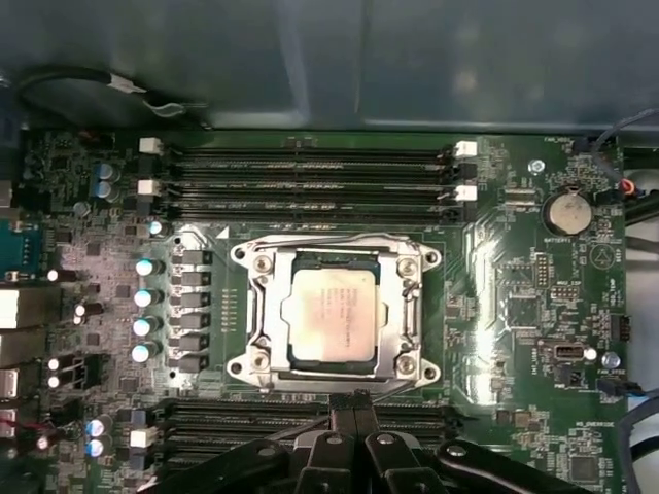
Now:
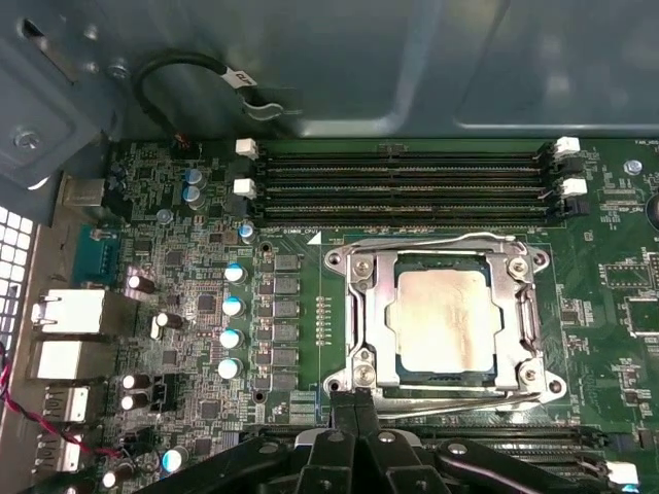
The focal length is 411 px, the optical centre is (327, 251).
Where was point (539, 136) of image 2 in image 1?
[448, 131]
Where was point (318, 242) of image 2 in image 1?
[226, 236]
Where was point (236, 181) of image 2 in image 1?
[140, 182]
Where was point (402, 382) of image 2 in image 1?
[292, 368]
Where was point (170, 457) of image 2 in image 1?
[94, 425]
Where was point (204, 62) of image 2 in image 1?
[85, 75]
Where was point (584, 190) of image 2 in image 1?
[473, 197]
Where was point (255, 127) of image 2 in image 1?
[163, 119]
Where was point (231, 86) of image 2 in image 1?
[122, 91]
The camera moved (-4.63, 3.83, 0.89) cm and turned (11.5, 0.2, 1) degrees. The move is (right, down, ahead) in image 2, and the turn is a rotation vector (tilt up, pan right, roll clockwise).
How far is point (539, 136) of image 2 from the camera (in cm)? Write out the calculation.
In image 1: (448, 131)
Lens distortion: small
Without the rotation = (448, 131) rotated by (-11.5, -0.2, -1) degrees = (441, 215)
Parallax in x = 441 − 539 = -98 px
Pixels from centre = 441 − 327 = 114 px
Depth = (focal length × move right − pixels from centre × move ahead) / parallax = (411 × (-4.63) − 114 × 0.89) / (-98) = (-1902.93 − 101.46) / (-98) = -2004.39 / (-98) = 20.5 cm
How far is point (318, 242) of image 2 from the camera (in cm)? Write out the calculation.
In image 1: (226, 236)
Lens distortion: small
Without the rotation = (226, 236) rotated by (-11.5, -0.2, -1) degrees = (224, 321)
Parallax in x = 224 − 318 = -94 px
Pixels from centre = 224 − 327 = -103 px
Depth = (focal length × move right − pixels from centre × move ahead) / parallax = (411 × (-4.63) − (-103) × 0.89) / (-94) = (-1902.93 − (-91.67)) / (-94) = -1811.26 / (-94) = 19.3 cm
